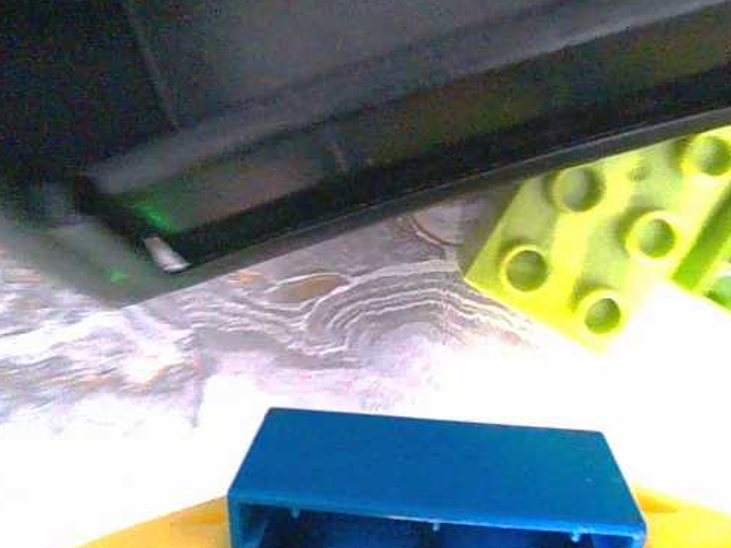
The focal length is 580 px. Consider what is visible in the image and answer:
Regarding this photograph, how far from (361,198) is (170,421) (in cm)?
7.9

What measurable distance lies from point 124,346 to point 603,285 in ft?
0.332

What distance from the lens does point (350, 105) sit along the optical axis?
0.073 m

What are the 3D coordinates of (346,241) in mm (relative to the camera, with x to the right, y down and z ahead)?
(-4, -7, 122)

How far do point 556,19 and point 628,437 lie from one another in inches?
3.84

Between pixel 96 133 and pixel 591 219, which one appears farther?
pixel 96 133

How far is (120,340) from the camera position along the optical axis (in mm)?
131

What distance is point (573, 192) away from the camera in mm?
97

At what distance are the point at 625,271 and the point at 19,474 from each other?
0.468ft

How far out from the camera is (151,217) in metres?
0.082

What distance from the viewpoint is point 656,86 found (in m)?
0.077

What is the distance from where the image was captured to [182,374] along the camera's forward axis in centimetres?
13.2

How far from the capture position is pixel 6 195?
0.070 meters

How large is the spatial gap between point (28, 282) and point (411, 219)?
0.083m

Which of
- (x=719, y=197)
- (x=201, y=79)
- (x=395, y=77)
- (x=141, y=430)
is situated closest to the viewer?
(x=395, y=77)

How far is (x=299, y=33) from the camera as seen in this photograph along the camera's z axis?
112 mm

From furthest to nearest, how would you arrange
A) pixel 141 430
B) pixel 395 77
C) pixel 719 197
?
pixel 141 430
pixel 719 197
pixel 395 77

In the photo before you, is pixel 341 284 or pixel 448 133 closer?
pixel 448 133

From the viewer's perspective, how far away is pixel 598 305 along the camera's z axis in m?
0.101

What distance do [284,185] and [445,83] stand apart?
1.03 inches

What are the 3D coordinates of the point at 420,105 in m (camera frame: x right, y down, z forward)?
(0.007, -0.021, 0.074)

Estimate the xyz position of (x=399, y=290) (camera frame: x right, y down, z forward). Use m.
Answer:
(0.007, 0.004, 0.124)

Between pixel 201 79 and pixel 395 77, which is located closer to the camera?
pixel 395 77
